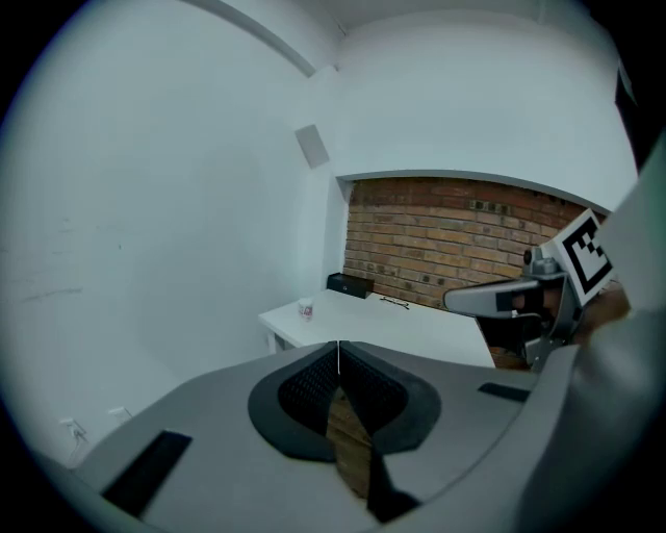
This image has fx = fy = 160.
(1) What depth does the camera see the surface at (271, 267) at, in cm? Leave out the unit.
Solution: 76.8
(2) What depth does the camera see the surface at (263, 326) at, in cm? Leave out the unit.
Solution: 77.6
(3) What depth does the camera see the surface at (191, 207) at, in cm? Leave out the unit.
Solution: 42.0
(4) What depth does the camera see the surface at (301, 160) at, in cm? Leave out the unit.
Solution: 78.3
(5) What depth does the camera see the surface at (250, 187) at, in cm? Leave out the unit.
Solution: 59.3
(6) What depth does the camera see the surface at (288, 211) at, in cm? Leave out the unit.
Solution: 79.4
